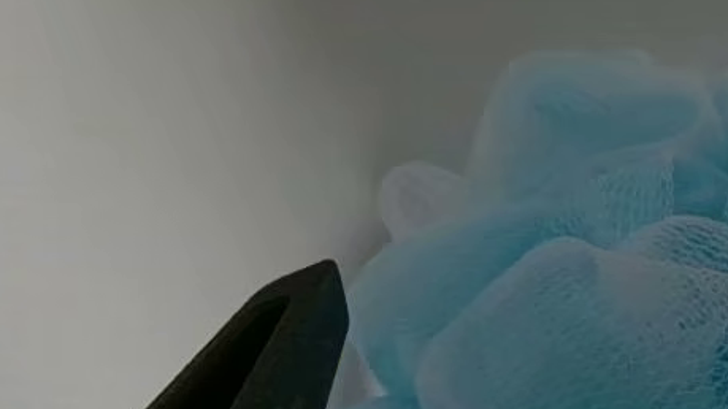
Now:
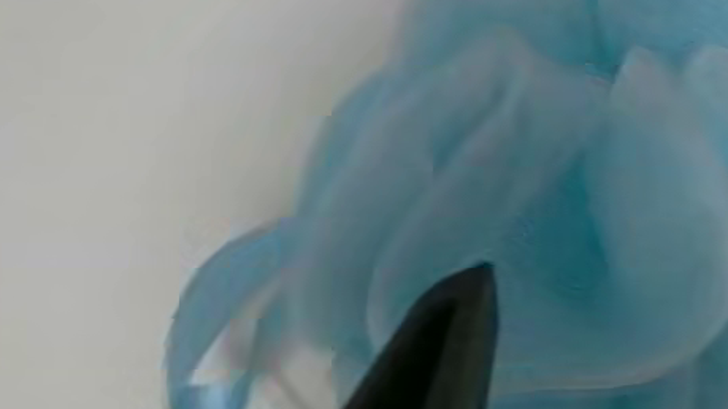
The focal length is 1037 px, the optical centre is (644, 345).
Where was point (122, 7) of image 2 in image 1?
out of view
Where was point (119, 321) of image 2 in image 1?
out of view
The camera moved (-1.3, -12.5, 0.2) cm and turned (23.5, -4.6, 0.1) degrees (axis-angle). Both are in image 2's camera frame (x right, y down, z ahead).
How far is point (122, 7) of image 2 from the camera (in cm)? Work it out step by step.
In image 1: out of view, so can't triangulate
Depth ≈ 32.8 cm
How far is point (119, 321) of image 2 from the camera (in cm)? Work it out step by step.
In image 1: out of view, so can't triangulate
Depth ≈ 30.0 cm
